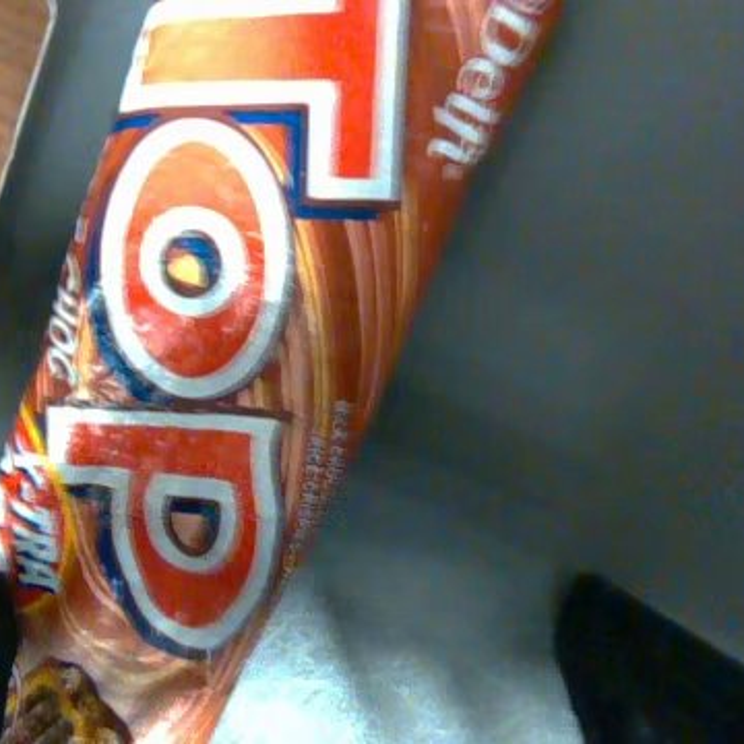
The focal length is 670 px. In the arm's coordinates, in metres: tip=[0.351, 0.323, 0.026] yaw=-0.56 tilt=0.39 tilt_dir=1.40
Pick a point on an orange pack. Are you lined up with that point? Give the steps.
Orange pack: at (315, 110)
Going straight down, the gripper lands at: (280, 611)
Error right in the picture: about 0.005 m
Error up in the picture: about 0.066 m
Picture right, in the arm's axes = (cos(yaw), sin(yaw)) = (cos(-0.56), sin(-0.56)) = (0.847, -0.531)
Picture up, in the arm's axes = (-sin(yaw), cos(yaw)) = (0.531, 0.847)
Move = error right * picture right + error up * picture up = 0.005 * (0.847, -0.531) + 0.066 * (0.531, 0.847) = (0.039, 0.053) m
Target = tip + move = (0.351, 0.323) + (0.039, 0.053) = (0.390, 0.376) m
Distance to move = sqrt(0.039^2 + 0.053^2) = 0.066 m
Lined up (within 0.02 m)? 0.066 >= 0.02, so no
